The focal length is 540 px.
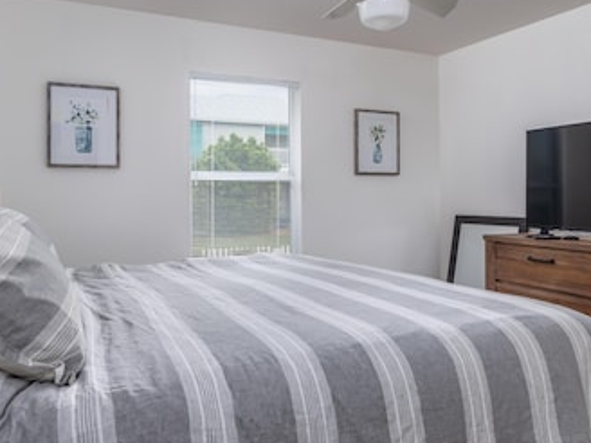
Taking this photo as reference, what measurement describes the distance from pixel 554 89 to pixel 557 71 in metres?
0.12

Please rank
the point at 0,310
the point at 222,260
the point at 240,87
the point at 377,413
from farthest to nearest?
the point at 240,87 → the point at 222,260 → the point at 377,413 → the point at 0,310

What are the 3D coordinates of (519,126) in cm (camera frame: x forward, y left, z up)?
(402, -167, 71)

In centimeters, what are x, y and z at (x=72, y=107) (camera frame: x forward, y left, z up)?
(338, 142, 74)

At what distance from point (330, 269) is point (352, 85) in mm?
2262

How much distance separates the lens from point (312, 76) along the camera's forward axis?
4.18 metres

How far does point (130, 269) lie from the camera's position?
8.64 feet

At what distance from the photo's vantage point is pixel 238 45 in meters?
3.88

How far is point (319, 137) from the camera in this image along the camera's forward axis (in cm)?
424

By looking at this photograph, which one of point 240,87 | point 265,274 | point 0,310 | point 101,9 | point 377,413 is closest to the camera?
point 0,310

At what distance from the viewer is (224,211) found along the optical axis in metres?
4.03

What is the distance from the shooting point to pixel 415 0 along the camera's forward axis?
94.9 inches

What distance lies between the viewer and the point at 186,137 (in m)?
3.73

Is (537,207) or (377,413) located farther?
(537,207)

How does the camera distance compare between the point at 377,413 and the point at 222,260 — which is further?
the point at 222,260

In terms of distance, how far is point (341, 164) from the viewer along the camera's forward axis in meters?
4.32

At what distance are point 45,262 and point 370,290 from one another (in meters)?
1.15

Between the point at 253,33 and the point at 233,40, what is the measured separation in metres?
0.17

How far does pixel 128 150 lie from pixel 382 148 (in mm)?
2076

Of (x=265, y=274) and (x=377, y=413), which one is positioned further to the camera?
(x=265, y=274)

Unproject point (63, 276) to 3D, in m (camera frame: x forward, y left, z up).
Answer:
(1.34, 0.58, -0.13)

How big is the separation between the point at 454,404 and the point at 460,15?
3.02 meters

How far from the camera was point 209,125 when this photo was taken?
154 inches
